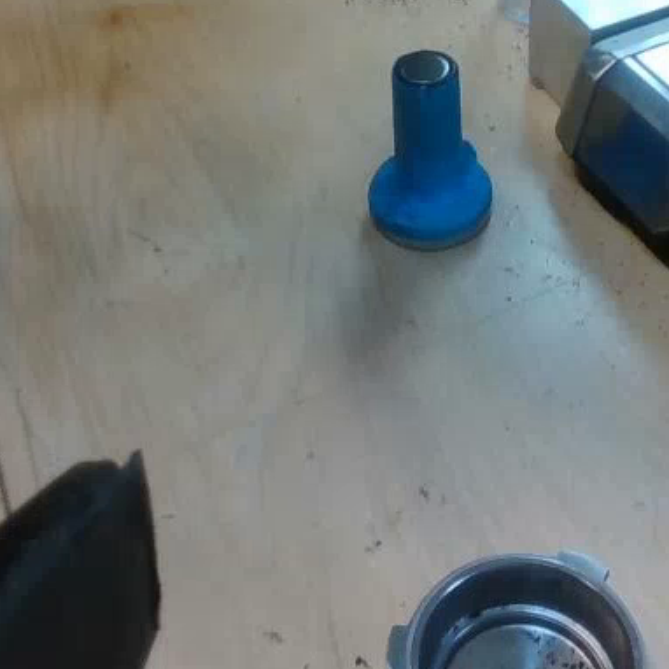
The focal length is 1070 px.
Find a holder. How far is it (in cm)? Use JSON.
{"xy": [517, 631], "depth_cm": 29.6}
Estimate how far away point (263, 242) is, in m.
0.431
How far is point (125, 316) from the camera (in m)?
0.405
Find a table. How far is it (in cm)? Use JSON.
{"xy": [176, 190], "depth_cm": 45.5}
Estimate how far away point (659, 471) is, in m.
0.350
